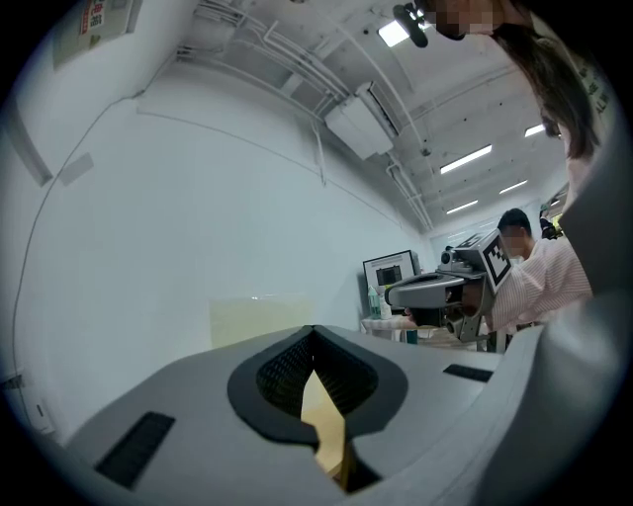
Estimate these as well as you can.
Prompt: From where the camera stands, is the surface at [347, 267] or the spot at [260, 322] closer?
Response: spot at [260, 322]

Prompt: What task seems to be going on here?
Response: Unclear; perhaps handling a flat yellowish item

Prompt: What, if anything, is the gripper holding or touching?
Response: Possibly a flat, yellowish-tan piece between its jaws

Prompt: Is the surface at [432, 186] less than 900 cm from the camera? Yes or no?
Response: yes

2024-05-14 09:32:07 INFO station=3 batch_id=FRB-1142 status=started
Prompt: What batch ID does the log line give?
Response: FRB-1142

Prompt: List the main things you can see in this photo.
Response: Gripper, white wall, ceiling lights and pipes, monitor, bottles, two people, device with a black-and-white marker

